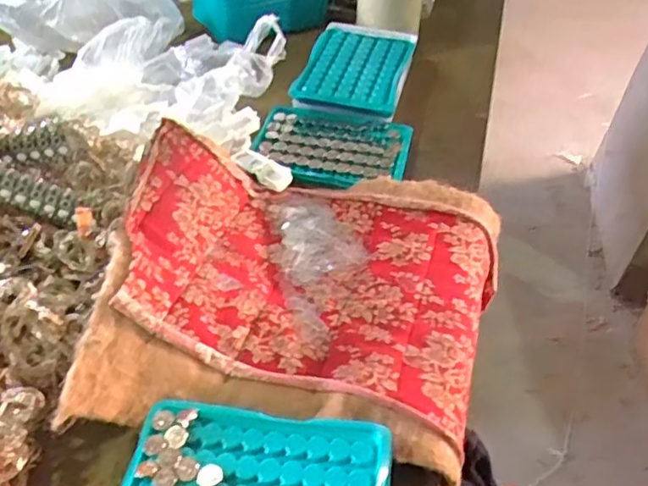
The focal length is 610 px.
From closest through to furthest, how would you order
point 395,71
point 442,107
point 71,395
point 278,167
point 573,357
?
point 71,395 → point 278,167 → point 395,71 → point 442,107 → point 573,357

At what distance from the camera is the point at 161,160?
440 millimetres

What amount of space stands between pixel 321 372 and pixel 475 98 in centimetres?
38.5

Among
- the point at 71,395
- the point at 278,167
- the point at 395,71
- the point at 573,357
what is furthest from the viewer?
the point at 573,357

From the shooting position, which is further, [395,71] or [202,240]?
[395,71]

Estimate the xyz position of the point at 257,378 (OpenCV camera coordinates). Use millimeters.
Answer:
(-40, 80, 360)

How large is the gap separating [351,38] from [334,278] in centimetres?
30.5

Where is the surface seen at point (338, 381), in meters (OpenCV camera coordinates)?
(0.008, 0.080, 0.353)

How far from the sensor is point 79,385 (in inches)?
12.82

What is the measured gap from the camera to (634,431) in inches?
42.74

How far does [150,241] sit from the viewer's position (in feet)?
1.323

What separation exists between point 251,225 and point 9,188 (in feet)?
0.541

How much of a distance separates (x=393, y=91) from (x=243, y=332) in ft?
0.937

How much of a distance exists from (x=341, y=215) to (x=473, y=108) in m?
0.251

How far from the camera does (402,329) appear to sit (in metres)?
0.393

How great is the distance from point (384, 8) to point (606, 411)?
2.856 ft

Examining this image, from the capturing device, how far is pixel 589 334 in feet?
4.163

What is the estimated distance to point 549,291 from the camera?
1.368 meters

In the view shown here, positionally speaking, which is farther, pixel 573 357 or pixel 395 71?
pixel 573 357

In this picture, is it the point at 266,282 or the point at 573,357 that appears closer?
the point at 266,282

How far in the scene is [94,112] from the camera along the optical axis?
0.505 m

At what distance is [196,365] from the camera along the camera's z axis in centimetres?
35.8

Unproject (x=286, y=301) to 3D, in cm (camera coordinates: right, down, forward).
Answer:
(-2.5, 4.0, 41.3)
